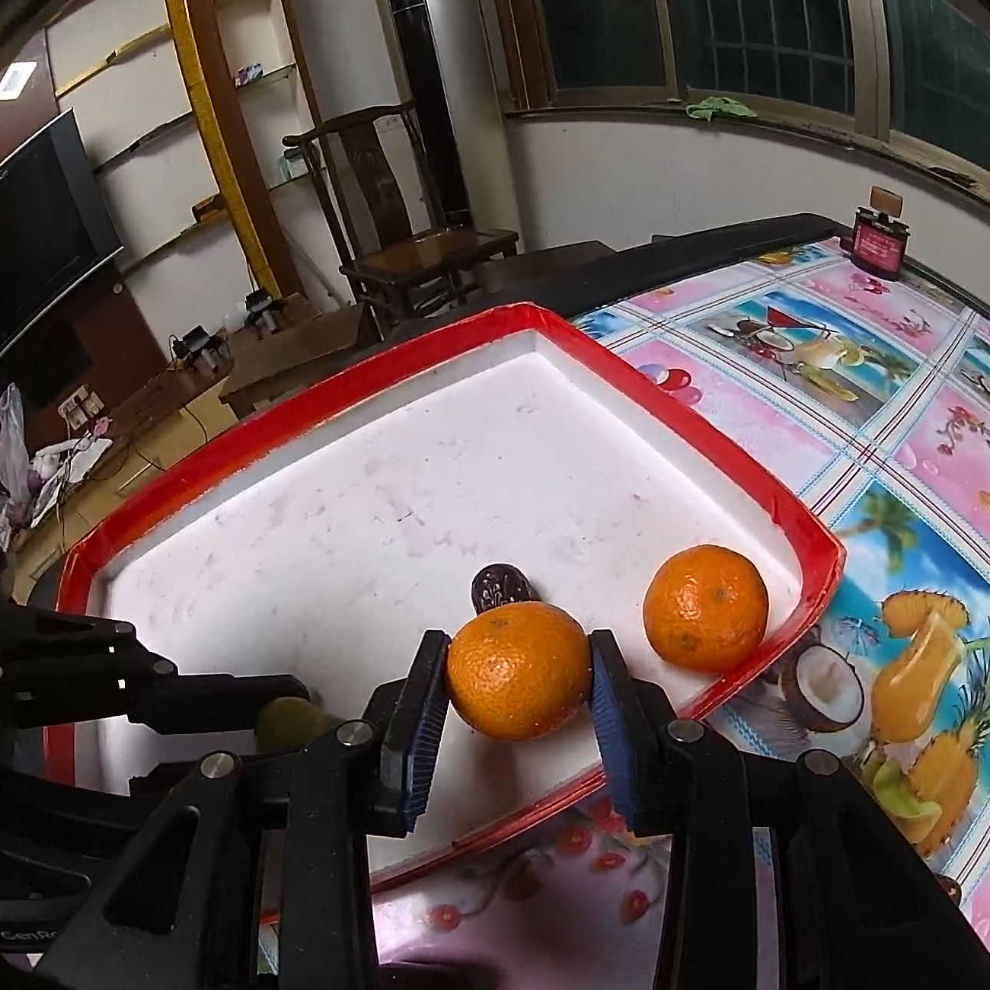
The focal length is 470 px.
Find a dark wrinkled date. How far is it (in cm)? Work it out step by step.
Position in the image: (499, 585)
Edges: (470, 592), (527, 579)
Span in the image = sqrt((527 - 470)**2 + (592 - 579)**2) = 58 px
Actual span ~ 1.8 cm
Depth = focal length * actual span / span in the image = 470 * 1.8 / 58 = 14.6 cm
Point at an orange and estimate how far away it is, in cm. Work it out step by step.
Position in the image: (516, 671)
Edges: (446, 672), (589, 672)
Span in the image = 589 - 446 = 143 px
Actual span ~ 3.3 cm
Depth = focal length * actual span / span in the image = 470 * 3.3 / 143 = 10.8 cm
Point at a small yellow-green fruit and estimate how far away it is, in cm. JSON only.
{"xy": [285, 720], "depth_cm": 11.5}
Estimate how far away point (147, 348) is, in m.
1.355
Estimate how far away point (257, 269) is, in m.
1.419
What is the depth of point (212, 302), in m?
1.424
